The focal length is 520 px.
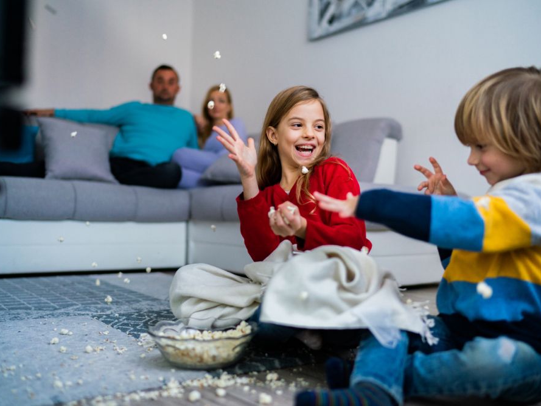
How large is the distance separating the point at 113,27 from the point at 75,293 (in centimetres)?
284

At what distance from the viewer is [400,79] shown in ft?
9.51

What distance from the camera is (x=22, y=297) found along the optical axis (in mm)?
1913

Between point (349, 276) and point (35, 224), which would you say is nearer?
point (349, 276)

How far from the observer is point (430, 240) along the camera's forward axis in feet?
2.93

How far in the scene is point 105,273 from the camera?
281 centimetres

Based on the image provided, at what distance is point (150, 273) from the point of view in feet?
9.43

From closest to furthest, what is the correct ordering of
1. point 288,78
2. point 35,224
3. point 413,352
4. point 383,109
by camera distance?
point 413,352 < point 35,224 < point 383,109 < point 288,78

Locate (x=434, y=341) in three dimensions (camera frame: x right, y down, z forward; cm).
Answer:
(32, 27, 102)

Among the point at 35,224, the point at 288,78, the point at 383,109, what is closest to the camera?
the point at 35,224

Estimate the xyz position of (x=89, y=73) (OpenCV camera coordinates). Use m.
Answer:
(-1.42, -1.01, 4.09)

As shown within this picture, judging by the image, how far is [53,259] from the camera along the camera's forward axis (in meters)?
2.57

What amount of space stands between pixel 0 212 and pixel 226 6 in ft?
8.55

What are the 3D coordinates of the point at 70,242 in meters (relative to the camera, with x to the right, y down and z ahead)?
(-1.01, 0.20, 2.63)

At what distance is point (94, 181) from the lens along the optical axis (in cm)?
294

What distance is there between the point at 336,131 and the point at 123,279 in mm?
1334

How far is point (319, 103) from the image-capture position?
153 centimetres

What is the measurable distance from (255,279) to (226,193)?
1.40 m

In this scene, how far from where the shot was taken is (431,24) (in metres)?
2.73

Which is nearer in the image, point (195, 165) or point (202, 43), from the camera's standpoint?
point (195, 165)

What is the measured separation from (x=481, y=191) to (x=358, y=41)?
1189 millimetres

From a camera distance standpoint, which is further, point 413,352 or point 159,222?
point 159,222

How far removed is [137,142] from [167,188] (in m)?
0.40
